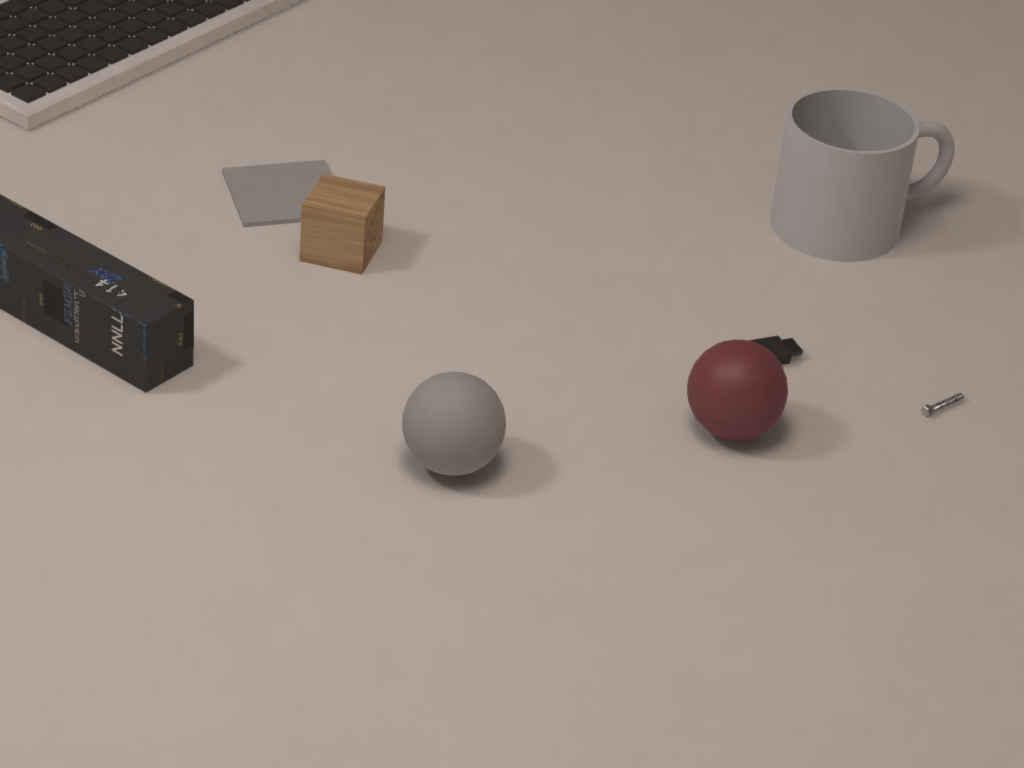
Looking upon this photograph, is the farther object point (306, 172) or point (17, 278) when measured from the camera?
point (306, 172)

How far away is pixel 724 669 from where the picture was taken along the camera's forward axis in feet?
4.30

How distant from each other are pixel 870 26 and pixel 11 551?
845 mm

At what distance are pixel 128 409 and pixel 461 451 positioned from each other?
0.20m

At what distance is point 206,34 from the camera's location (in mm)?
1797

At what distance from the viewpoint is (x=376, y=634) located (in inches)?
51.66

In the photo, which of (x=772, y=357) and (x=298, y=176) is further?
(x=298, y=176)

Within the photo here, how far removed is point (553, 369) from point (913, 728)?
0.34m

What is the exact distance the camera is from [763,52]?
73.31 inches

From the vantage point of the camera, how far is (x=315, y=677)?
1.28 metres

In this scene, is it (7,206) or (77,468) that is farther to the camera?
(7,206)

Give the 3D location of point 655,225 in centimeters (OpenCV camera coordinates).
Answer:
(9.1, -10.1, 165.6)

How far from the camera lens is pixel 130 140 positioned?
5.553 ft

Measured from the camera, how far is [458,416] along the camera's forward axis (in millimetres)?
1389

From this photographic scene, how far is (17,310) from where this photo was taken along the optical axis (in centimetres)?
151.1

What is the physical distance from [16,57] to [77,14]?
7.4 cm

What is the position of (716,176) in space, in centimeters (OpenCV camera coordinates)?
(13.5, -13.7, 171.3)
